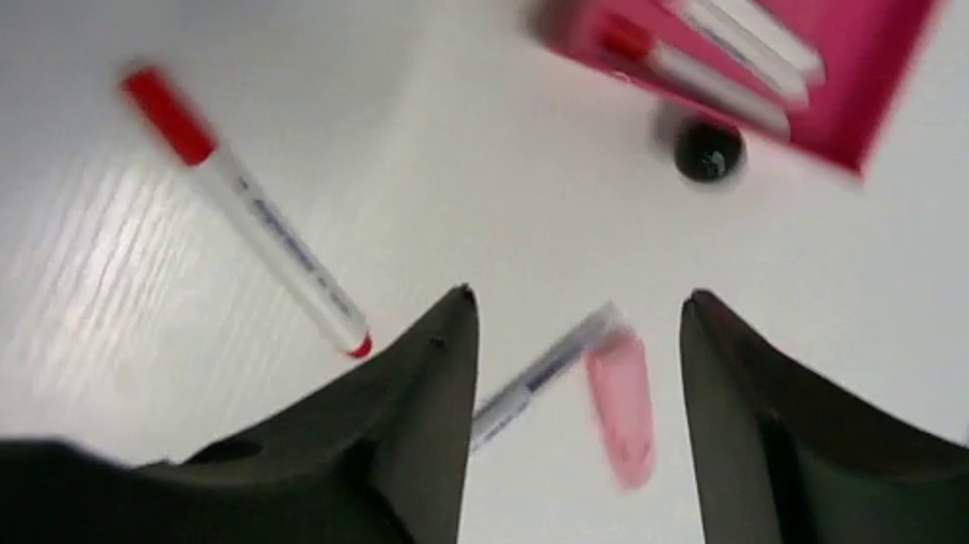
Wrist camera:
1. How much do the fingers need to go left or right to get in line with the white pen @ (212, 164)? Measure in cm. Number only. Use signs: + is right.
-11.6
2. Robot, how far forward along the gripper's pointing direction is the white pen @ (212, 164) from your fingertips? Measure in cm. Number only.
8.2
